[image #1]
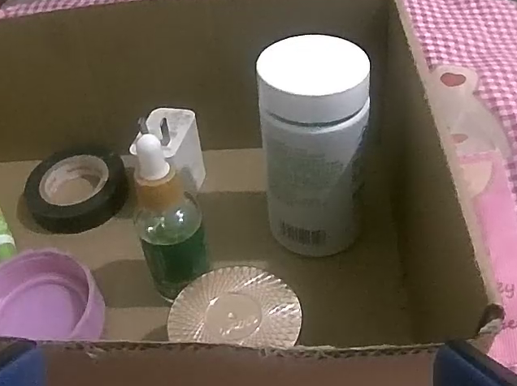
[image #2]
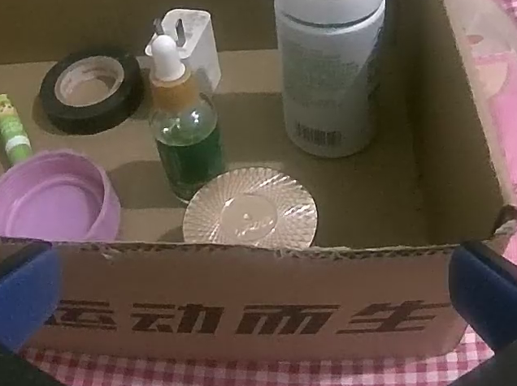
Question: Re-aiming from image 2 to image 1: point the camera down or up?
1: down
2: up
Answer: 2

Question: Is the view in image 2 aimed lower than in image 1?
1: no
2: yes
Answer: 2

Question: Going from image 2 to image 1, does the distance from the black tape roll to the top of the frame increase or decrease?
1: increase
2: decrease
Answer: 1

